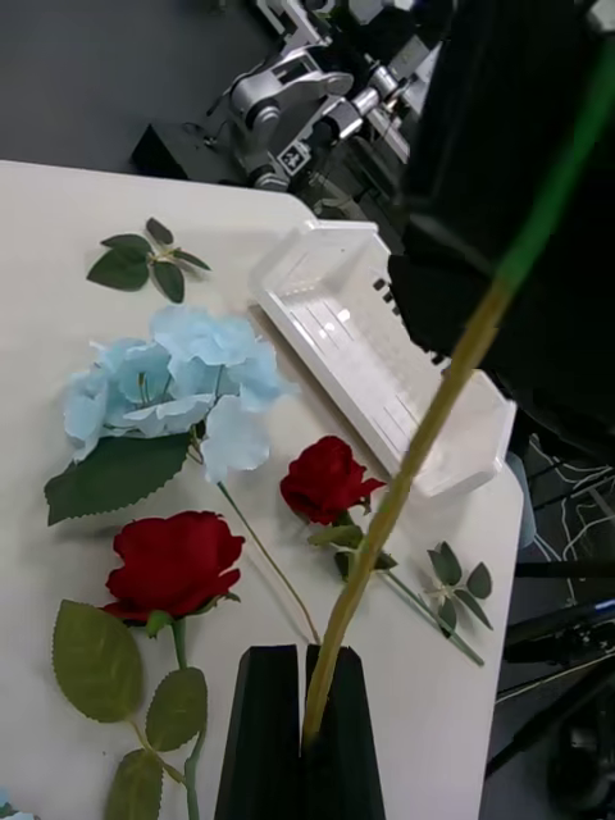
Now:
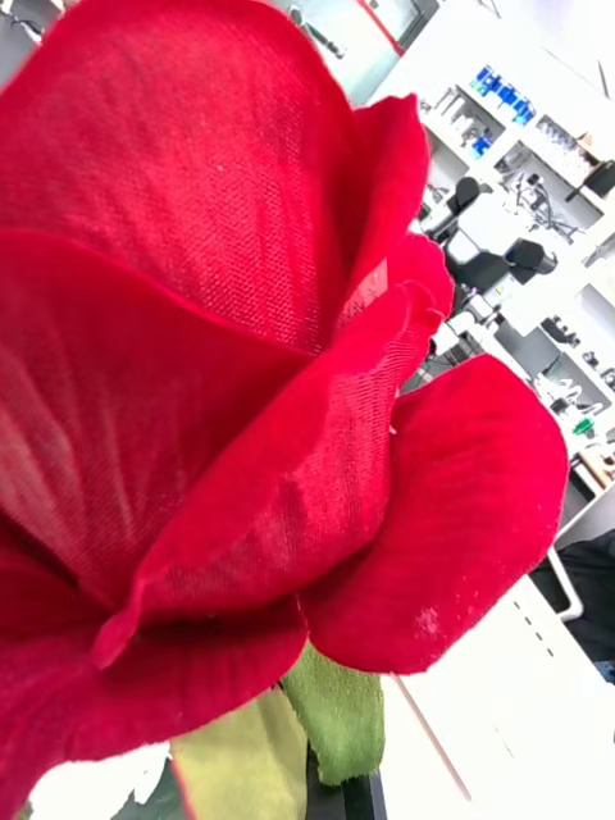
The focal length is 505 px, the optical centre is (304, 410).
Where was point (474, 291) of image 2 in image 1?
[378, 62]
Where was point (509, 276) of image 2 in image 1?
[415, 39]
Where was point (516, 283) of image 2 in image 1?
[424, 48]
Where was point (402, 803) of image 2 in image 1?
hidden
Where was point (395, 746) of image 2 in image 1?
hidden
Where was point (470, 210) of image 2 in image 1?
out of view
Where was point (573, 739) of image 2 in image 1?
[474, 435]
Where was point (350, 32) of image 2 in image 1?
out of view
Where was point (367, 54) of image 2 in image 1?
out of view
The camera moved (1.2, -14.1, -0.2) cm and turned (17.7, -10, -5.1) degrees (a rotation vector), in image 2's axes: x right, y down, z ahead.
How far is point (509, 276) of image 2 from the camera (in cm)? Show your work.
Same point in image 1: (415, 39)
Lens distortion: too large to triangulate
Estimated depth ~ 178.2 cm
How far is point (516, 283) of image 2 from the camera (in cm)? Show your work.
Same point in image 1: (424, 48)
Lens distortion: too large to triangulate
Estimated depth ~ 178.1 cm
